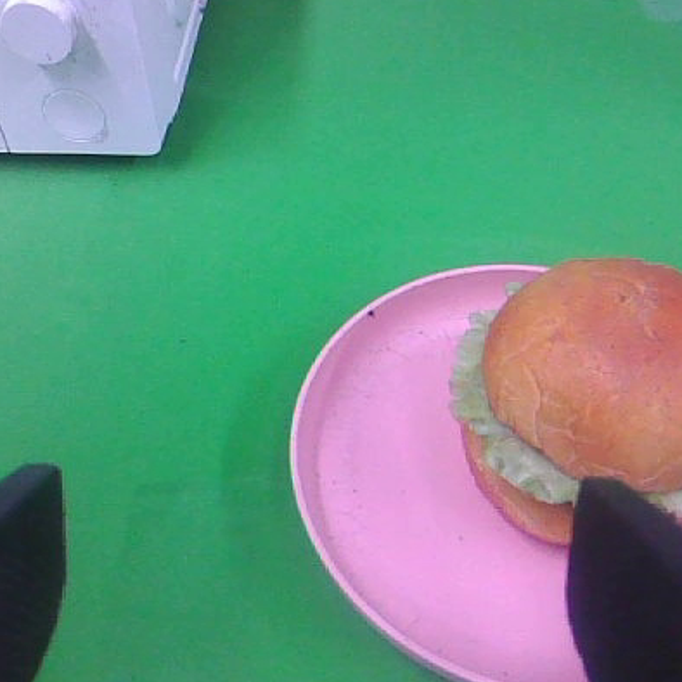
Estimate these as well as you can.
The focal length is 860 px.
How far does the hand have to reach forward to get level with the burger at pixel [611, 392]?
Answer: About 17.5 cm.
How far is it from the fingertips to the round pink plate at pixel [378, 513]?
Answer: About 25.5 cm.
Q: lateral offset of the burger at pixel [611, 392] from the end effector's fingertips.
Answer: Right 9.8 cm.
